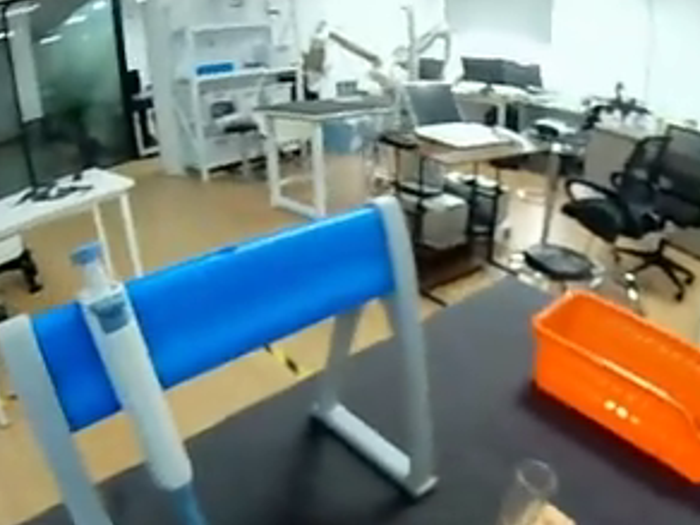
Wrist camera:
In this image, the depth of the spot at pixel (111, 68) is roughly 16.8ft.
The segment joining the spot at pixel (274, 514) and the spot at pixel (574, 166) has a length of 13.8ft.
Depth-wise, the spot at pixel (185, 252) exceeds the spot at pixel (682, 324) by 2.2ft.
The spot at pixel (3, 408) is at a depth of 5.3ft.
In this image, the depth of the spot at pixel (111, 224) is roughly 11.5ft.
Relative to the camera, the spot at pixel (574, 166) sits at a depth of 13.1ft.
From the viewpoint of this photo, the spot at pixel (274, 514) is 1.4ft away.
